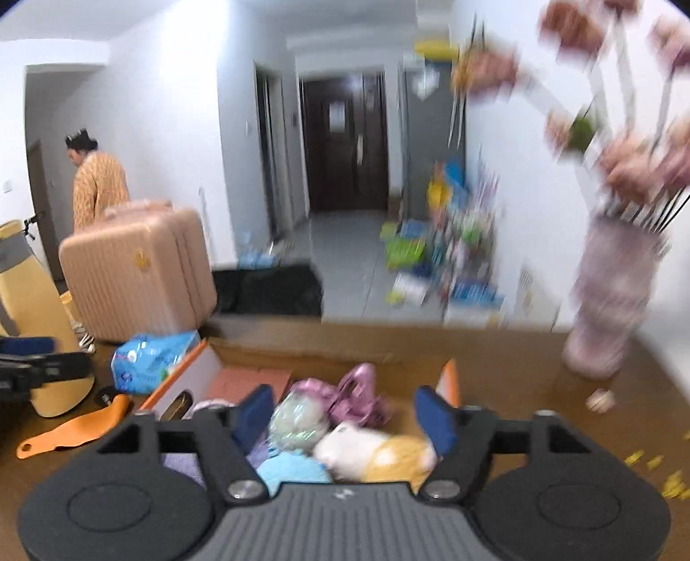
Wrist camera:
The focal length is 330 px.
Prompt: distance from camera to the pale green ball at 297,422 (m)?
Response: The camera is separated from the pale green ball at 297,422 by 0.306 m.

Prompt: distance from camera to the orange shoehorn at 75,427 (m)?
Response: The camera is separated from the orange shoehorn at 75,427 by 0.337 m.

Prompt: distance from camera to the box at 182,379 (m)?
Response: The camera is separated from the box at 182,379 by 0.366 m.

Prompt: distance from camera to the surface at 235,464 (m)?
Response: The camera is separated from the surface at 235,464 by 0.061 m.

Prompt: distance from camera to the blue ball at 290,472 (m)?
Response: The camera is separated from the blue ball at 290,472 by 0.254 m.

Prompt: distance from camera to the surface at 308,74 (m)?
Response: The camera is separated from the surface at 308,74 by 3.979 m.

